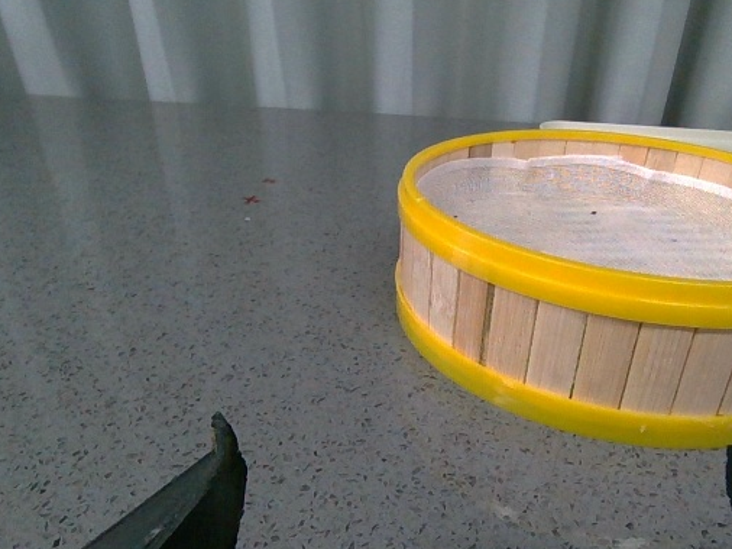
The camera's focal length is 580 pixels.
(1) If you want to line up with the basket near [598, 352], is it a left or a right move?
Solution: right
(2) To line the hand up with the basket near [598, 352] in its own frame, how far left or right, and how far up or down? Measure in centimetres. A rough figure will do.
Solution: 5 cm right, then 4 cm down
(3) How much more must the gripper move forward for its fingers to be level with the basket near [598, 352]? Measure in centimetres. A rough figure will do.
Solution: 10 cm
